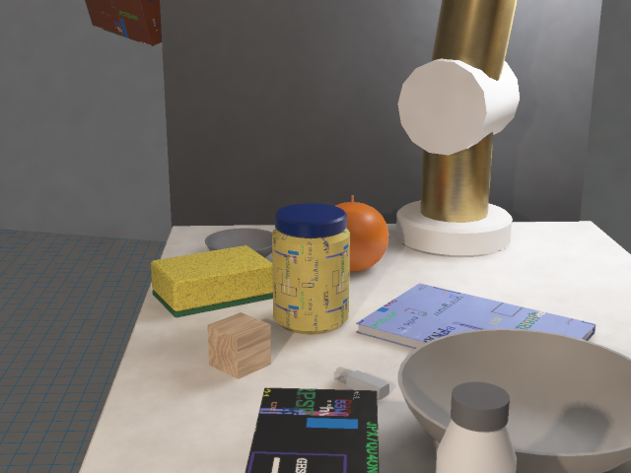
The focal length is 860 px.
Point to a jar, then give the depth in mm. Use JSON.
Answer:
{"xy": [311, 268], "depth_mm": 781}

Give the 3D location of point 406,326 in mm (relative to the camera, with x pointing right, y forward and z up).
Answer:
(85, 801, -84)

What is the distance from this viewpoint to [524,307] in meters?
0.844

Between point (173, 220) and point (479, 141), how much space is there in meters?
0.447

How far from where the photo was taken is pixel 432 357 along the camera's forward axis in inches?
26.43

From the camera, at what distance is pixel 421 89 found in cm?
98.2

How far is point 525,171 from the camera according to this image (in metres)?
1.204

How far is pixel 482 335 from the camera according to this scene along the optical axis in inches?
27.36

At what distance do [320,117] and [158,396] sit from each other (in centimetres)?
57.2

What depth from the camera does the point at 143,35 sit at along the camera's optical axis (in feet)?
3.918

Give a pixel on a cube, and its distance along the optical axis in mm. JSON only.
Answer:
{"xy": [239, 345], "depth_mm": 714}

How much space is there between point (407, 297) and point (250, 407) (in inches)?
9.90

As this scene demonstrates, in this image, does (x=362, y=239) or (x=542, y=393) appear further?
(x=362, y=239)

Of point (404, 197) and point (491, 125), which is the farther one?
point (404, 197)

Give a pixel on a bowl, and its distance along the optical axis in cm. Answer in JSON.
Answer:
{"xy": [542, 388], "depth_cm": 67.7}

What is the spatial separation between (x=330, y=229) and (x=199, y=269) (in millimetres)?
162

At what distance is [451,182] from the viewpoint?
1014 millimetres

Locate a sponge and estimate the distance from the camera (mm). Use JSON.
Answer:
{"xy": [211, 280], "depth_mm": 850}

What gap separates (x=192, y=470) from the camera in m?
0.594

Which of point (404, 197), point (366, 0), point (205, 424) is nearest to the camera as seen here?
point (205, 424)

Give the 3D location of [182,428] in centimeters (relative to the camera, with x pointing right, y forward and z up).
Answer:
(-10.0, 64.7, -14.4)
